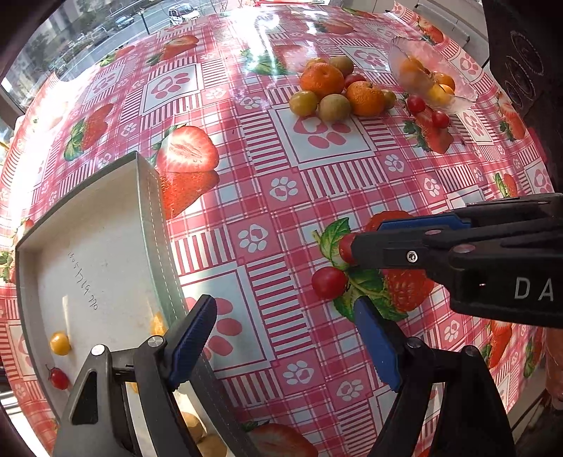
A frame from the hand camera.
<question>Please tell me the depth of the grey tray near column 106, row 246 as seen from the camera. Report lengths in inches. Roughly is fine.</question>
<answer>roughly 5 in</answer>
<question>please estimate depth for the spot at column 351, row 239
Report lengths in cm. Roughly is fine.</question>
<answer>roughly 13 cm</answer>
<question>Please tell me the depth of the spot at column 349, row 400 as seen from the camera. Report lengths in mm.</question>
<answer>roughly 119 mm</answer>
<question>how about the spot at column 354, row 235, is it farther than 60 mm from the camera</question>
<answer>yes</answer>
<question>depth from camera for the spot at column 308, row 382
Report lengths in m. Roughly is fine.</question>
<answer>roughly 0.12 m</answer>
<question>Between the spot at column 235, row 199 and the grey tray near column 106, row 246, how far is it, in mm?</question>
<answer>roughly 112 mm</answer>
